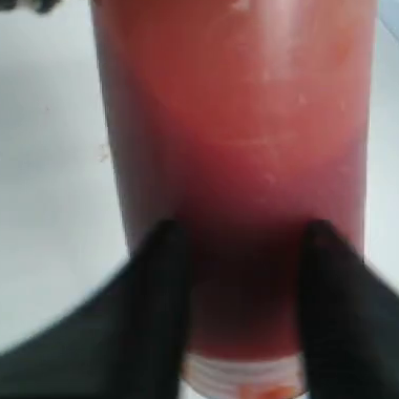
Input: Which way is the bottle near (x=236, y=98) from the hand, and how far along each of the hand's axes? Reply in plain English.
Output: Approximately 0.1 centimeters left, 4.7 centimeters up and 0.8 centimeters back.
